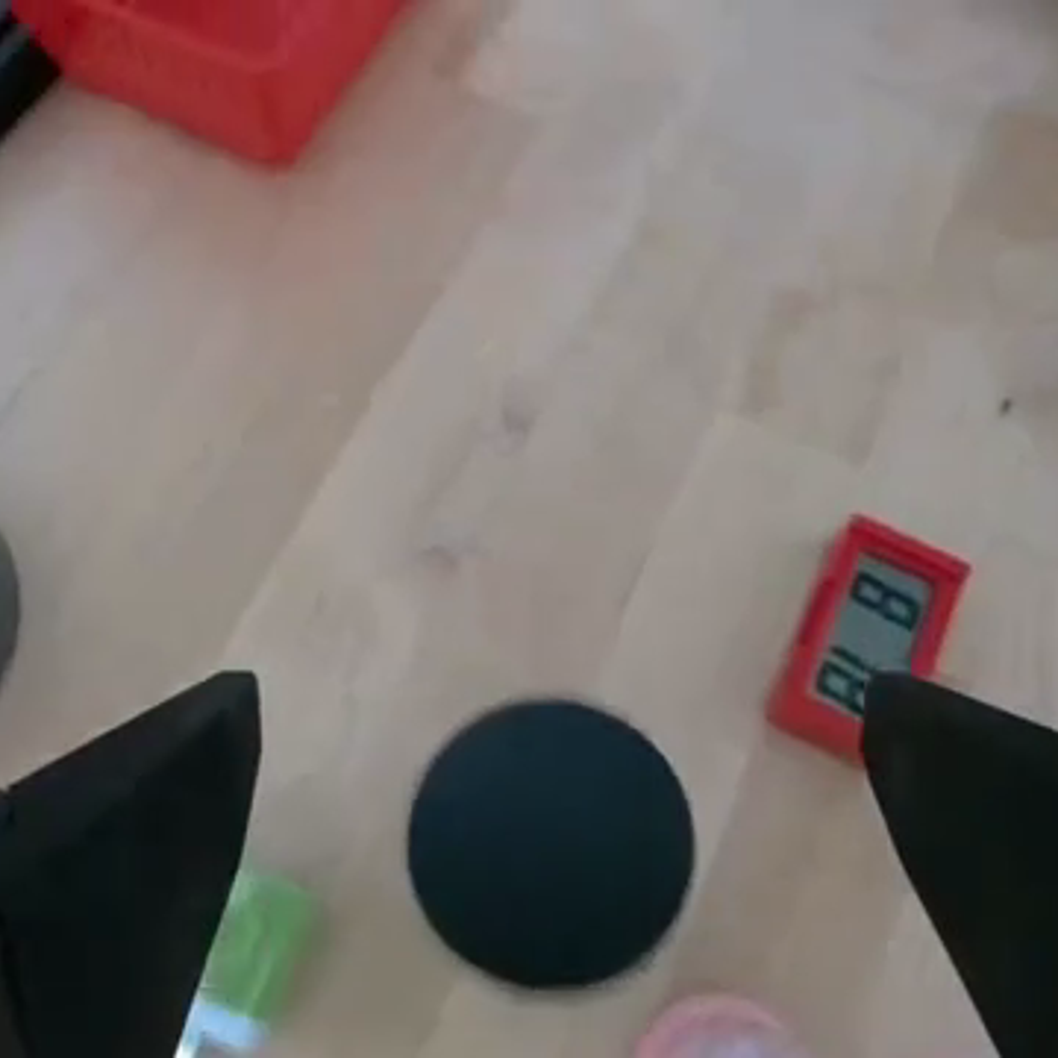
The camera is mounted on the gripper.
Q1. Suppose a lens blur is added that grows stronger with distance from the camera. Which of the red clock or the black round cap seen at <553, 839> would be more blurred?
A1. the red clock

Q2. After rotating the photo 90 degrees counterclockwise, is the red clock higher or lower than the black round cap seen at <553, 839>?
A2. higher

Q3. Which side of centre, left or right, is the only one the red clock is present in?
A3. right

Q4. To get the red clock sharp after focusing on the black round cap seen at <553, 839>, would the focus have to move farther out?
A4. yes

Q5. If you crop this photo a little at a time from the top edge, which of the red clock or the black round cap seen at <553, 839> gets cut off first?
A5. the red clock

